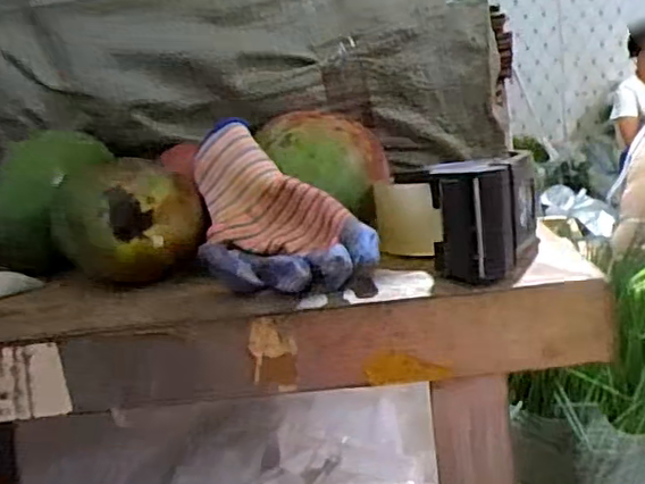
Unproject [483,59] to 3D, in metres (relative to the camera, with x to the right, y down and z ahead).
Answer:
(0.133, -0.150, 0.544)

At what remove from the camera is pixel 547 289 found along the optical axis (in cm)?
34.7

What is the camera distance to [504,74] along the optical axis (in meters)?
0.55

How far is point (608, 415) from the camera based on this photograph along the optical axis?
33.06 inches

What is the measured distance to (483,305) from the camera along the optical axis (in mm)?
354

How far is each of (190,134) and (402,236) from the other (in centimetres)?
23.7

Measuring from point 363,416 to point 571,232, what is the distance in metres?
1.44

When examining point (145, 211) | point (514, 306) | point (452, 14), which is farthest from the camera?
point (452, 14)

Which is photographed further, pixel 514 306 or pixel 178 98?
pixel 178 98

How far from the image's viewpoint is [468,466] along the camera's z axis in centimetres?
42.3

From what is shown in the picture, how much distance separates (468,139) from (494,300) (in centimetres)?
25.2

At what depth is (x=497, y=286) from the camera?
352mm

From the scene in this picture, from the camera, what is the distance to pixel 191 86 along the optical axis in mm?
575

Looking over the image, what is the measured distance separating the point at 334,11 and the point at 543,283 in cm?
32.7

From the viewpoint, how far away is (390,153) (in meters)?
0.58

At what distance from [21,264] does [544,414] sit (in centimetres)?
67.6

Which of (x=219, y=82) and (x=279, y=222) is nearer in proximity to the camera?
(x=279, y=222)

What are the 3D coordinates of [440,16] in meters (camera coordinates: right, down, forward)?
(0.098, -0.188, 0.552)

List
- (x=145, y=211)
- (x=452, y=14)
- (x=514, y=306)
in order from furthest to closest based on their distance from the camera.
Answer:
(x=452, y=14)
(x=145, y=211)
(x=514, y=306)

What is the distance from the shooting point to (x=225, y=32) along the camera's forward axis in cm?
57.2

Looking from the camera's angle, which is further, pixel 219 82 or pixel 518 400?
pixel 518 400

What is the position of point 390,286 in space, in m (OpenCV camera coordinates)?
(0.038, 0.025, 0.373)

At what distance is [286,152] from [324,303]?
141 millimetres
